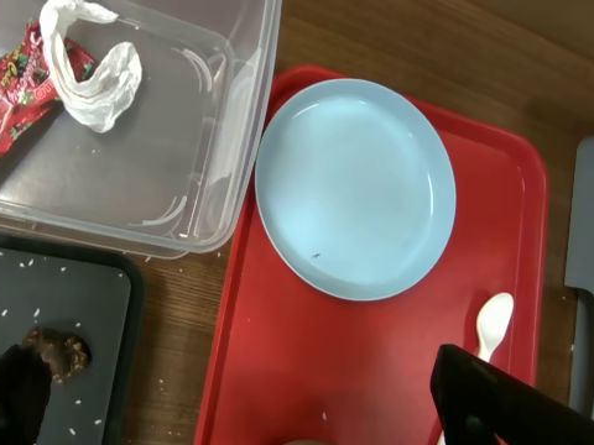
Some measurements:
(1) Do you need to move left to be aligned with the round light blue plate @ column 357, row 178?
1) No
2) Yes
Solution: 1
(2) What three-part shift, in the hand's frame, reaches the red wrapper @ column 10, row 97?
1) right: 15.7 centimetres, down: 3.0 centimetres and forward: 21.1 centimetres
2) left: 15.7 centimetres, down: 3.0 centimetres and forward: 21.1 centimetres
3) left: 15.7 centimetres, up: 3.0 centimetres and forward: 21.1 centimetres
4) right: 15.7 centimetres, up: 3.0 centimetres and forward: 21.1 centimetres
Solution: 3
(3) How far away along the pointing direction is the round light blue plate @ column 357, row 178 from the gripper fingertips?
1) 26.1 centimetres
2) 13.4 centimetres
3) 6.9 centimetres
Solution: 1
